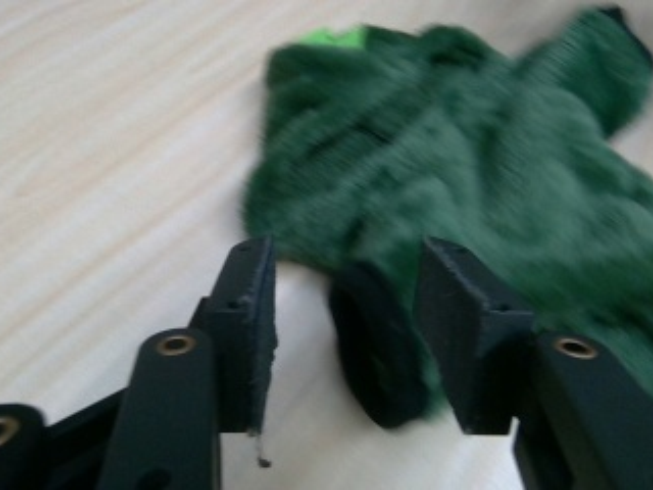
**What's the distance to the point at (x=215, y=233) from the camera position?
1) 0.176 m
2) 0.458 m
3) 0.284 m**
1

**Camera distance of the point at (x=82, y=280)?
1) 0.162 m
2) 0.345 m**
1

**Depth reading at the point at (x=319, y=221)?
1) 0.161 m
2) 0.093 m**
1

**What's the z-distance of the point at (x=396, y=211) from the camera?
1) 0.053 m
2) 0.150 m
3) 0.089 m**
2

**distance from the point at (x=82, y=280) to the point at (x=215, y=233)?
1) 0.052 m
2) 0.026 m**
1

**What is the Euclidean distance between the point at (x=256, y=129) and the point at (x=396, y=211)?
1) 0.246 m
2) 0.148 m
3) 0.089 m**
3

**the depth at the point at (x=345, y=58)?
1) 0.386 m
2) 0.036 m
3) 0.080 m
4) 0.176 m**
4

